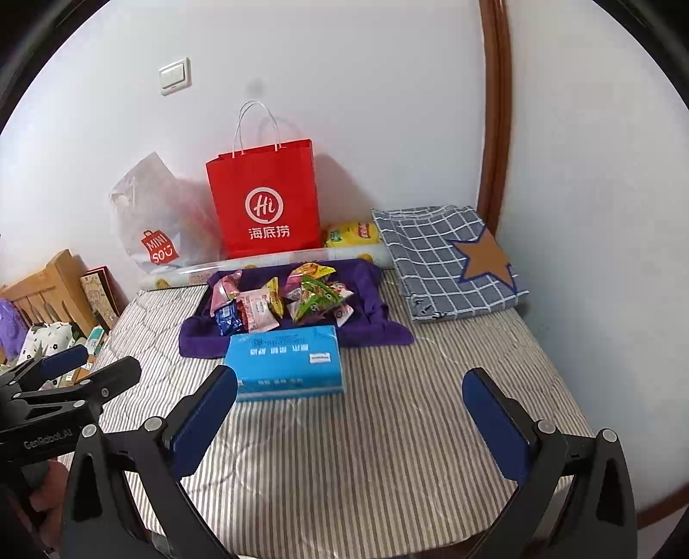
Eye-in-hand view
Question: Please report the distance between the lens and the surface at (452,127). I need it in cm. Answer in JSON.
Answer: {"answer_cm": 54.8}

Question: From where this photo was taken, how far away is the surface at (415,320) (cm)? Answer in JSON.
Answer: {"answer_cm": 45.0}

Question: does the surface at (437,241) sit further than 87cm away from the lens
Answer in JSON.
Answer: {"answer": false}

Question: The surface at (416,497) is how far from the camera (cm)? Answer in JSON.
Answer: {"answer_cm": 22.5}

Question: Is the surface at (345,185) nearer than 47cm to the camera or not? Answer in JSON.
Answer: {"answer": false}

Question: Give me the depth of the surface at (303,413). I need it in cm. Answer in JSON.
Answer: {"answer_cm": 32.0}

